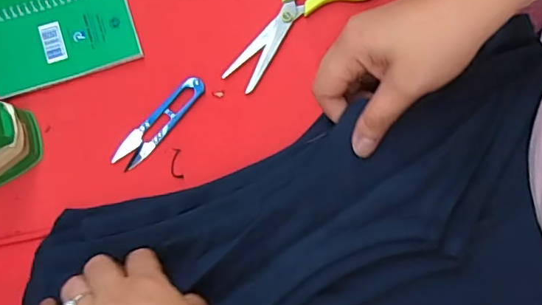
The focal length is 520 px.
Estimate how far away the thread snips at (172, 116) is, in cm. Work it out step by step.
Endpoints: (114, 163), (199, 78)
Actual size ≈ 10.9 cm
Size in pixels = sqrt((199 - 114)^2 + (163 - 78)^2) = 120 px
Distance from the camera = focal length * actual size / size in pixels = 520 * 10.9 / 120 = 47.2 cm
